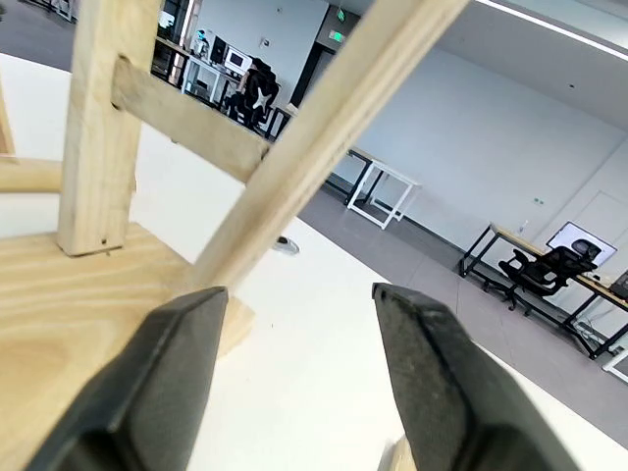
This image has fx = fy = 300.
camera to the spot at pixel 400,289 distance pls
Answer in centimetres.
The camera is 8.8 centimetres from the spot at pixel 400,289.
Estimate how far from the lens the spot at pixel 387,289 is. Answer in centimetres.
That's 9.1 centimetres.
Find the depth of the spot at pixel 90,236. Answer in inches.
7.6 inches.
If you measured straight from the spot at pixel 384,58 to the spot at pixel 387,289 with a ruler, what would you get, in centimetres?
Roughly 8.5 centimetres.
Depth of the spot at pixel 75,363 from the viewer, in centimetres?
14.4 centimetres or so.
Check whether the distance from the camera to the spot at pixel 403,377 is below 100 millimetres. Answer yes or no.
Yes.
